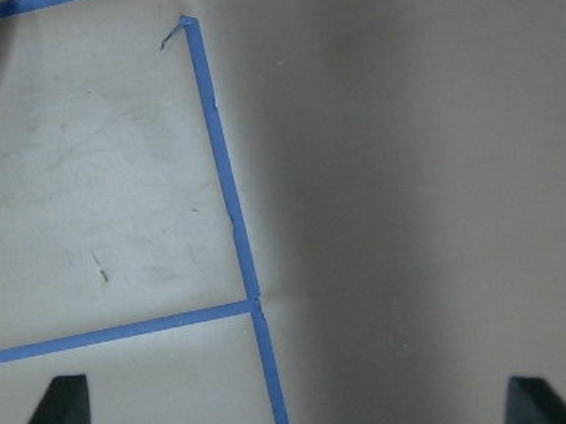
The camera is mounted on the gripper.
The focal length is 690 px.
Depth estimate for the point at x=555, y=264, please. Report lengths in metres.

The point at x=555, y=264 sits about 0.488 metres away.

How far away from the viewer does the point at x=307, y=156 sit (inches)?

About 18.0 inches from the camera.

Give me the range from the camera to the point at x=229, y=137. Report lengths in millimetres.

Roughly 451 millimetres.

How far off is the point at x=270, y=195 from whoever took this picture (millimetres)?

Around 464 millimetres.

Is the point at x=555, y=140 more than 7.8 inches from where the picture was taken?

yes

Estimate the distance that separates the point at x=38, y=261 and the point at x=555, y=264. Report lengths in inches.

It comes to 14.1 inches.

